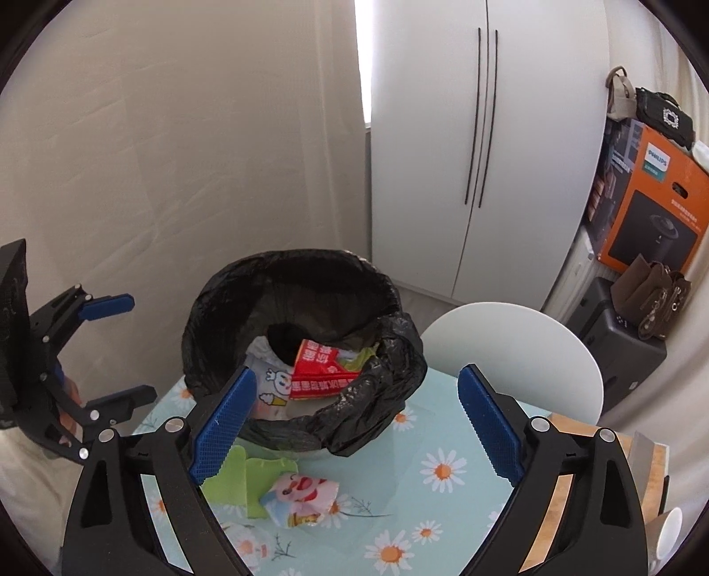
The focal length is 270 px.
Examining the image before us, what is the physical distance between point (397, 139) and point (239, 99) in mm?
746

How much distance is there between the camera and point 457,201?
43.13 inches

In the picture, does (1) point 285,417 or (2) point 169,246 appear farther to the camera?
(2) point 169,246

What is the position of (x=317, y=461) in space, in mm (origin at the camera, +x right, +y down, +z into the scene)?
(-49, 226, 317)

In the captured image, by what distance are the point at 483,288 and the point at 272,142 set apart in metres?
1.169

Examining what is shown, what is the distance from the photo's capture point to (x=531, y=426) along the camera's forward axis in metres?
0.064

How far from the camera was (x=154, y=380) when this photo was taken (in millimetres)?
549

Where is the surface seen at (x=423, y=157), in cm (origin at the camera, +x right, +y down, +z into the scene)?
(30.2, -59.1, 104.0)

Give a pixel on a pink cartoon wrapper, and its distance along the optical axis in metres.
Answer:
(301, 492), 0.250 metres

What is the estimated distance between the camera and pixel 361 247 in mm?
1439

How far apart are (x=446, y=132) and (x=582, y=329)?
0.929 m

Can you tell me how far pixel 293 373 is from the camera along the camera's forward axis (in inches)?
12.33

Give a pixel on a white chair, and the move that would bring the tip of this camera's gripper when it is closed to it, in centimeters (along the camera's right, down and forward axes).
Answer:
(510, 350), offset (26.9, 6.0, 28.0)

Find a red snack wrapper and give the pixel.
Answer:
(324, 368)

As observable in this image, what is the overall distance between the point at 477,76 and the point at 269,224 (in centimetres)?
93.9

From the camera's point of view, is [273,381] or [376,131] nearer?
[273,381]

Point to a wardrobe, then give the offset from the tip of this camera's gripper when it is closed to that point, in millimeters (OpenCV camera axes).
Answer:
(483, 133), offset (506, -664, 711)

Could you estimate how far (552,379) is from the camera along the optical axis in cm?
36.2

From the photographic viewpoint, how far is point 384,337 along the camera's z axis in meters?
0.236

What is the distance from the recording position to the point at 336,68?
722 mm

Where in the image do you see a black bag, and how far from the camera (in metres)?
(222,301), 0.322 metres

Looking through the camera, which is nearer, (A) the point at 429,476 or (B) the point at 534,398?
(A) the point at 429,476
